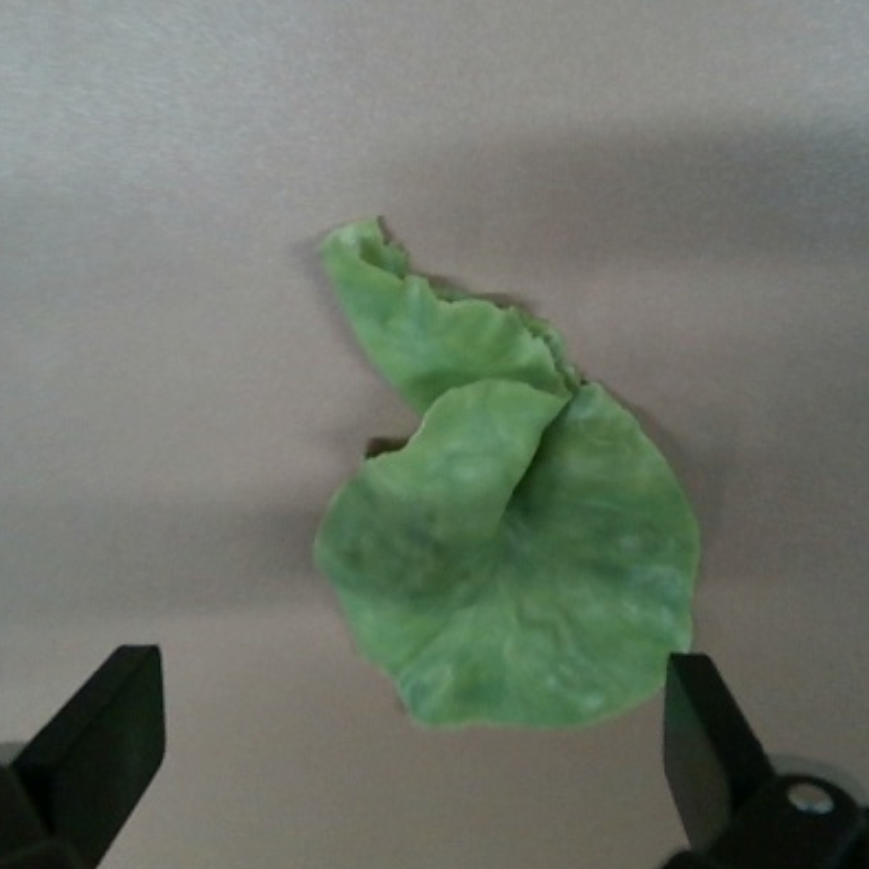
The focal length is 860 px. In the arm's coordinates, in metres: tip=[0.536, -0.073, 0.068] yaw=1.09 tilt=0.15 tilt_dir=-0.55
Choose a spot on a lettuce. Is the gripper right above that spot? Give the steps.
Lettuce: at (509, 559)
Where the gripper would land: (430, 566)
Offset right in the picture ~ 0.020 m
Offset up in the picture ~ -0.004 m
Picture right, in the arm's axes = (cos(yaw), sin(yaw)) = (cos(1.09), sin(1.09)) = (0.462, 0.887)
Picture up, in the arm's axes = (-sin(yaw), cos(yaw)) = (-0.887, 0.462)
Move = offset right * picture right + offset up * picture up = 0.020 * (0.462, 0.887) + (-0.004) * (-0.887, 0.462) = (0.013, 0.016) m
Target = tip + move = (0.536, -0.073) + (0.013, 0.016) = (0.549, -0.057) m
Distance to move = sqrt(0.013**2 + 0.016**2) = 0.021 m
Lined up (within 0.02 m)? 0.021 >= 0.02, so no
